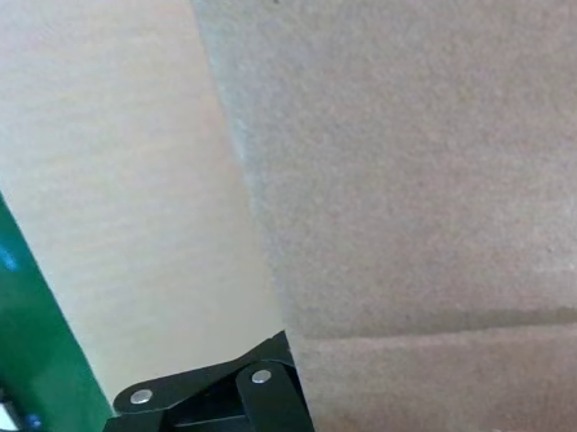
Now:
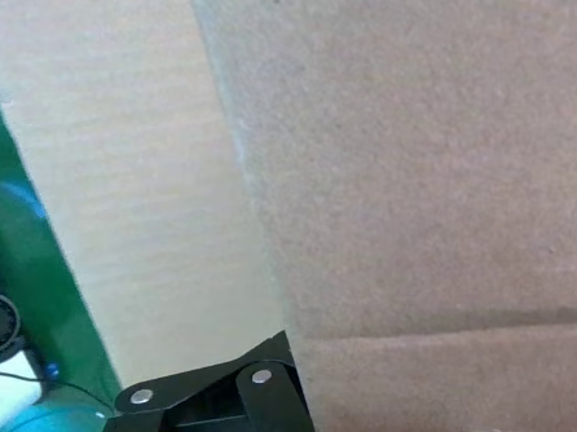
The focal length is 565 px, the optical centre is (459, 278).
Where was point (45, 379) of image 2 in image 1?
[26, 430]
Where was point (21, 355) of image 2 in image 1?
[0, 407]
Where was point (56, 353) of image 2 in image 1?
[36, 403]
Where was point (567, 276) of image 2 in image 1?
moved
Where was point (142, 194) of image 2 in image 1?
[112, 217]
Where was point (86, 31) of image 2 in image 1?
[52, 77]
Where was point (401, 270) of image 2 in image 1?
moved
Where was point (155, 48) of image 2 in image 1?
[115, 87]
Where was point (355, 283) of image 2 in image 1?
moved
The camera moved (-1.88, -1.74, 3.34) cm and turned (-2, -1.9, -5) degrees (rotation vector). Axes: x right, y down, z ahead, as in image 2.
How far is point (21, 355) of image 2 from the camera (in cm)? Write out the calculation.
In image 1: (0, 407)
Lens distortion: too large to triangulate
Depth by eye: about 131.0 cm
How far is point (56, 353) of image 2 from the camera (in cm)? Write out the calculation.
In image 1: (36, 403)
Lens distortion: too large to triangulate
Depth by eye: about 136.0 cm
